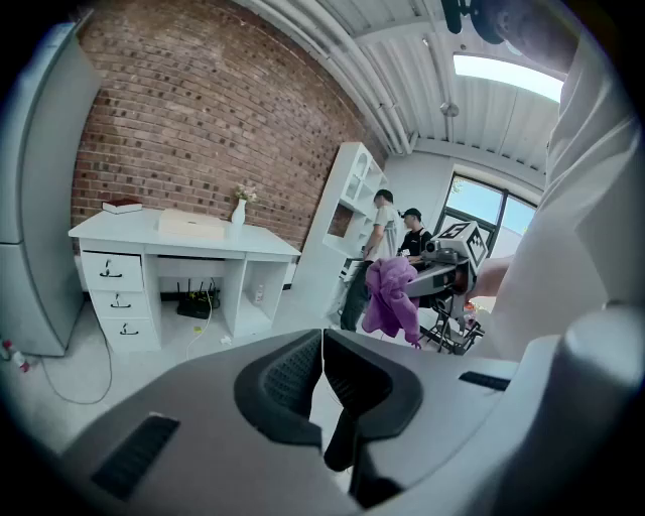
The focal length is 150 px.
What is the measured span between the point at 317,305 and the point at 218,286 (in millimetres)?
1069

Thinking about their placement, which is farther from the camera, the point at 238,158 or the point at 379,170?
the point at 379,170

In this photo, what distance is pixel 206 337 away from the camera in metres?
0.90

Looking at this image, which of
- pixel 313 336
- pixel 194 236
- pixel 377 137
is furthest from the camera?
pixel 377 137

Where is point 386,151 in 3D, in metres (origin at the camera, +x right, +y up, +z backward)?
(1.170, 1.979, -2.407)

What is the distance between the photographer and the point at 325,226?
1.70 metres

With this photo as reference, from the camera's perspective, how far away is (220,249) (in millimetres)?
681

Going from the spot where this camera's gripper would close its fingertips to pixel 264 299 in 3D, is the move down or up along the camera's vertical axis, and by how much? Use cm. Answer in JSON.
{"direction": "down", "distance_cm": 33.2}

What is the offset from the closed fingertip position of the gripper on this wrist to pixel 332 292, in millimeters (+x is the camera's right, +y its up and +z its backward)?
(79, -330, -1496)

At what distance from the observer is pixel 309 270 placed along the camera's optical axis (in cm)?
181.3

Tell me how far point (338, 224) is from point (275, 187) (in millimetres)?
1058

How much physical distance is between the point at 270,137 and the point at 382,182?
173.5 centimetres

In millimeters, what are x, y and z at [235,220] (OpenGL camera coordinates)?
(-732, 306, -1139)

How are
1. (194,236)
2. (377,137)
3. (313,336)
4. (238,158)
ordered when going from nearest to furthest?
1. (313,336)
2. (194,236)
3. (238,158)
4. (377,137)

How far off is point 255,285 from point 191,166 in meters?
1.14

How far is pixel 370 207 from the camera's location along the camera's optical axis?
2.16m

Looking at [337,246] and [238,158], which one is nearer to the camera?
[238,158]

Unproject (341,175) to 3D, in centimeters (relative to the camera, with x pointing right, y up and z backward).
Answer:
(19.2, 91.2, -158.3)

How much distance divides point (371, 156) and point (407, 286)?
1.98 metres

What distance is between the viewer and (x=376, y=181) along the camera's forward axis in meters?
2.00

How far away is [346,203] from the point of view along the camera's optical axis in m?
1.76

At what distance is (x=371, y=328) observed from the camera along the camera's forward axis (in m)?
0.24

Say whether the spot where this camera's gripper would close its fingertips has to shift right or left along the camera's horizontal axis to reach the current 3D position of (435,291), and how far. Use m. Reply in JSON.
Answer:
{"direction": "right", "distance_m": 0.158}

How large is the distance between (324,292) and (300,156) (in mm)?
1475

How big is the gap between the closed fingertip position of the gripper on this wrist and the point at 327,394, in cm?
120.7

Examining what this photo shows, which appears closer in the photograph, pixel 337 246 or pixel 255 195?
pixel 255 195

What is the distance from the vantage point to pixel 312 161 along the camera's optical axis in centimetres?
152.1
